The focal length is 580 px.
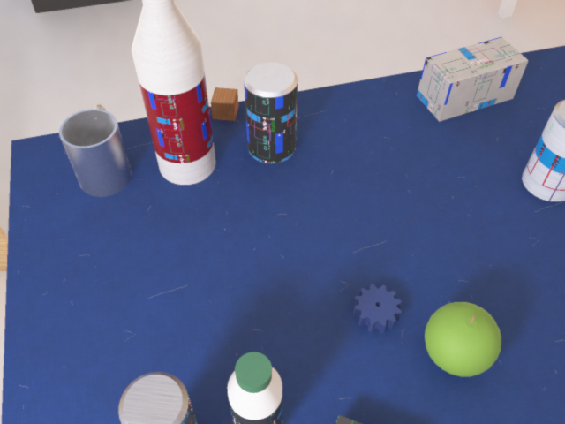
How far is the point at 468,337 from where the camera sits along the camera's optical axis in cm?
54.9

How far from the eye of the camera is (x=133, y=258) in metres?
0.684

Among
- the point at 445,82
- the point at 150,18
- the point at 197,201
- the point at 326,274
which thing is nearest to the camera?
the point at 150,18

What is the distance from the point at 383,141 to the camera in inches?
31.81

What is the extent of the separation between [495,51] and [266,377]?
60.0 centimetres

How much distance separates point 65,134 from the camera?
70.6cm

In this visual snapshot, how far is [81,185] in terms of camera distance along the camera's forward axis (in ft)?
2.430

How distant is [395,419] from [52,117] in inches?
79.15

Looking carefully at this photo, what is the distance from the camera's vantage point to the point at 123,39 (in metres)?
2.535

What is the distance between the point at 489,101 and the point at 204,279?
0.494 m

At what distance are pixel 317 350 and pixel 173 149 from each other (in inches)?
11.64

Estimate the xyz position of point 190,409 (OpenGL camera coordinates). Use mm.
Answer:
(-72, -154, -452)

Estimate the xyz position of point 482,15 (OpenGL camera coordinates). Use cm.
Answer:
(92.1, 90.4, -266.1)

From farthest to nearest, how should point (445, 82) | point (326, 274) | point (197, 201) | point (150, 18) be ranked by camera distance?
point (445, 82)
point (197, 201)
point (326, 274)
point (150, 18)

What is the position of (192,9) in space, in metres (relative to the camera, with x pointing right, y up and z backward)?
(-0.420, 0.941, -2.684)

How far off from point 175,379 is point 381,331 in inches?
10.03

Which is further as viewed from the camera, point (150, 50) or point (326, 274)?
point (326, 274)

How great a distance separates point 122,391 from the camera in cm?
58.3

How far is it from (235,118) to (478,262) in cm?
38.7

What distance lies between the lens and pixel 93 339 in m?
0.618

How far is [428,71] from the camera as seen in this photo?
81.9cm

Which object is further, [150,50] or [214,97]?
[214,97]
